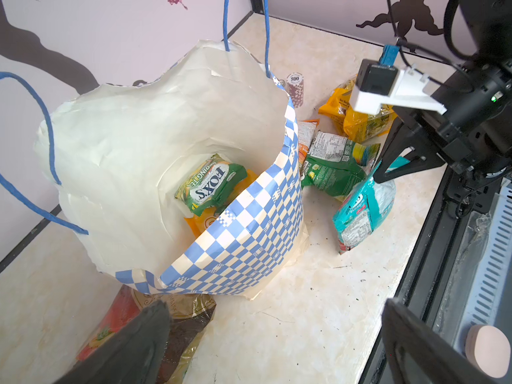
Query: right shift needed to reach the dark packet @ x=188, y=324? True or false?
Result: False
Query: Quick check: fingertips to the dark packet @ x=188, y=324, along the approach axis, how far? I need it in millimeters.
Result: 153
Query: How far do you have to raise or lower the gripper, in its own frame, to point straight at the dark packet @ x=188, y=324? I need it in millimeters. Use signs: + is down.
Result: 240
